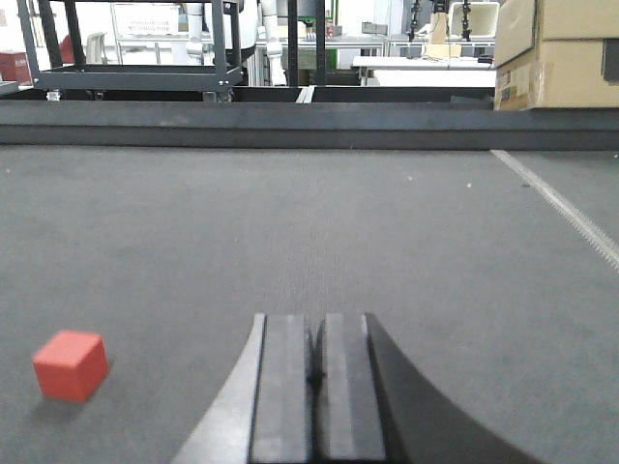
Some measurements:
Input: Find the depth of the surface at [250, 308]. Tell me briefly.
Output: From where the picture was taken, the surface at [250, 308] is about 45.9 cm away.
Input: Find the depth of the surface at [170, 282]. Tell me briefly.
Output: From where the picture was taken, the surface at [170, 282] is about 50.3 cm away.
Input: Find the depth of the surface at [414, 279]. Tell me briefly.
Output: From where the picture was taken, the surface at [414, 279] is about 50.5 cm away.
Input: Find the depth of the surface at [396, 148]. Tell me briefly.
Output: From where the picture was taken, the surface at [396, 148] is about 94.4 cm away.
